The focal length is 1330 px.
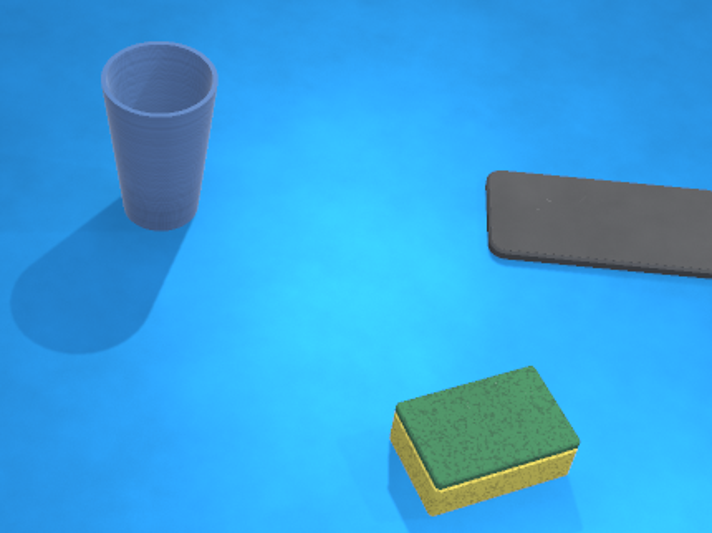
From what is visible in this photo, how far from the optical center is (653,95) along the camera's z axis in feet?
3.226

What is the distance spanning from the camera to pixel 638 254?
861 mm

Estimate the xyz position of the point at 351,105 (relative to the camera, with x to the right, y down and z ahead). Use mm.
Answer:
(-3, -115, 944)

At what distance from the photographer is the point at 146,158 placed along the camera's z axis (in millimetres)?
788

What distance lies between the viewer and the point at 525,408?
0.738 meters

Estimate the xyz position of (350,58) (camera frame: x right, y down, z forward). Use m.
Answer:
(-0.004, -0.153, 0.978)

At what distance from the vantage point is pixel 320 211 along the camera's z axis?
87.0cm

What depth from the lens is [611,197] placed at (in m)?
0.894

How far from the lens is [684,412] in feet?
2.590

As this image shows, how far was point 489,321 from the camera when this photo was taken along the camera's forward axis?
2.693 feet

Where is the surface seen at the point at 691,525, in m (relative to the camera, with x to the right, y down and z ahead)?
(0.182, 0.141, 0.738)

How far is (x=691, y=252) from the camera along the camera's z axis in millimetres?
867
